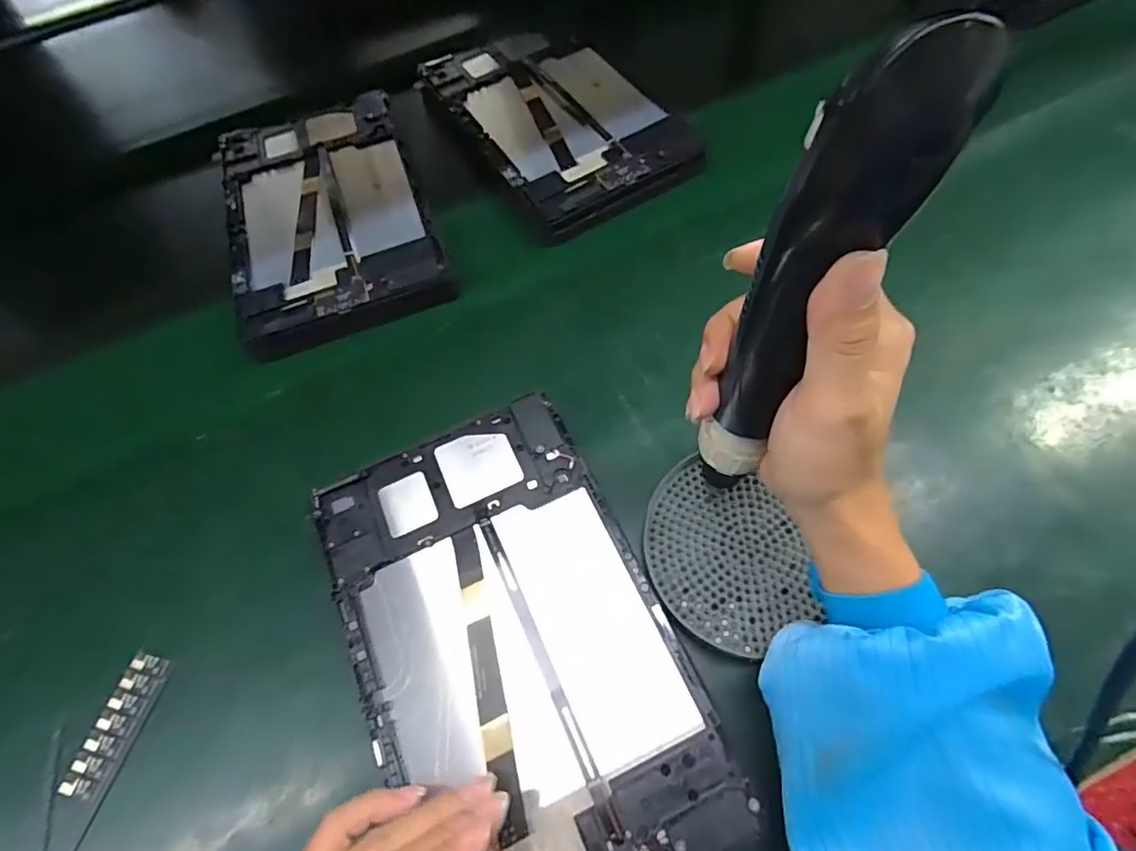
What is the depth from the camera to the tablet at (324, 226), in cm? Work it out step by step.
Edge pixels: (283, 124), (355, 333)
Real size across the line of sight ≈ 17.7 cm
Size in pixels = √((355 - 283)² + (333 - 124)²) = 221 px
Focal length ≈ 570 px
Distance from the camera = focal length × real size / size in pixels = 570 × 17.7 / 221 = 45.7 cm
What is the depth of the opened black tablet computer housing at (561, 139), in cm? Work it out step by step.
Edge pixels: (419, 67), (704, 164)
Real size across the line of sight ≈ 25.6 cm
Size in pixels = √((704 - 419)² + (164 - 67)²) = 301 px
Distance from the camera = focal length × real size / size in pixels = 570 × 25.6 / 301 = 48.5 cm
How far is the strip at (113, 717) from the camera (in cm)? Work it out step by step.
Edge pixels: (156, 655), (74, 798)
Real size across the line of sight ≈ 8.8 cm
Size in pixels = √((156 - 74)² + (798 - 655)²) = 165 px
Distance from the camera = focal length × real size / size in pixels = 570 × 8.8 / 165 = 30.4 cm
